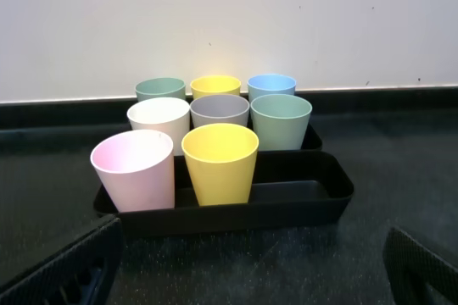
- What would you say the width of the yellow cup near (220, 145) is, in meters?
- 0.063 meters
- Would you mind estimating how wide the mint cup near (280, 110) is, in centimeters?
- 6.6 centimeters
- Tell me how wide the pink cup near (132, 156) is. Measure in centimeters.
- 6.6 centimeters
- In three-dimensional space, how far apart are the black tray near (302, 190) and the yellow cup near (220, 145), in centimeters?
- 11.8 centimeters
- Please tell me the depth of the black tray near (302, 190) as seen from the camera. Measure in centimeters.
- 33.8 centimeters
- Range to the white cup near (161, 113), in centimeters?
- 37.2 centimeters
